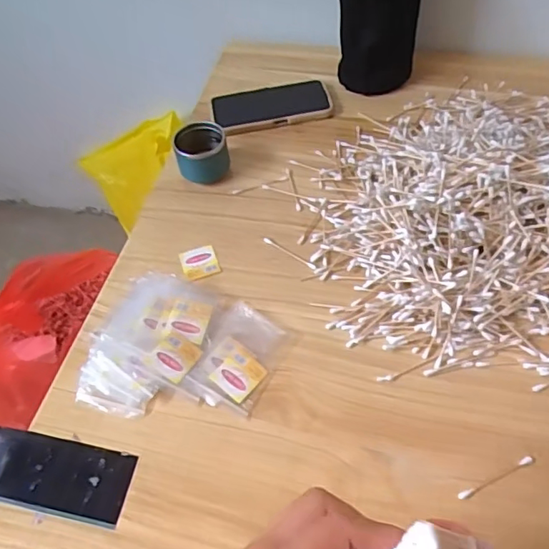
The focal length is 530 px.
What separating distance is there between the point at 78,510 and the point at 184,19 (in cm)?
159.2

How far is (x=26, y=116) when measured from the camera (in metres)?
1.465

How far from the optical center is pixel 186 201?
0.655 metres

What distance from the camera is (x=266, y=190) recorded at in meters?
0.656

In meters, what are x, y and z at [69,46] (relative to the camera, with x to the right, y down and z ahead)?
(-0.570, -0.634, 1.482)

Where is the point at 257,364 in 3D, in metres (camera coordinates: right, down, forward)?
(-0.016, 0.087, 0.511)

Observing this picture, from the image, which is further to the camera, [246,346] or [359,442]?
[246,346]

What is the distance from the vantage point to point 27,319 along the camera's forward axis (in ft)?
3.492

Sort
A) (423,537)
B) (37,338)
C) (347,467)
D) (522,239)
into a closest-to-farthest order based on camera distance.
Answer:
(423,537), (347,467), (522,239), (37,338)

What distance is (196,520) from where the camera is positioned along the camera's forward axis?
0.437m

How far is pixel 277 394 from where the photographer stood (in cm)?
49.4

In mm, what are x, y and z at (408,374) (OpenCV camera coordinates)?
(125, 94, 496)

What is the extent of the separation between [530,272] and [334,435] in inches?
9.84

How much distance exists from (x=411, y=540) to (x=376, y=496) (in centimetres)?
20.3

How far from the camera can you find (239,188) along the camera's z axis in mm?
663

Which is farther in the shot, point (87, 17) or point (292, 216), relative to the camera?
point (87, 17)

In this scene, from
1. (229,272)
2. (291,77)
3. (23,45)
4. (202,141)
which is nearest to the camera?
(229,272)

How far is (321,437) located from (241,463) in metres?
0.073

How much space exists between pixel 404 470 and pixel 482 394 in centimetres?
10.5

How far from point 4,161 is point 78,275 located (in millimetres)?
770

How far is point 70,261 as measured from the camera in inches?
34.80

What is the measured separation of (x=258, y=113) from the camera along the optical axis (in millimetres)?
733

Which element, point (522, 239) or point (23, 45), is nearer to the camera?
point (522, 239)
